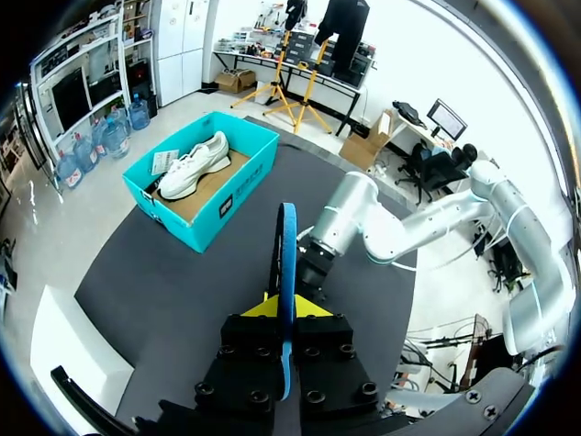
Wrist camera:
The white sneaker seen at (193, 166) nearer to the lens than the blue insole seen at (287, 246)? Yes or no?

no

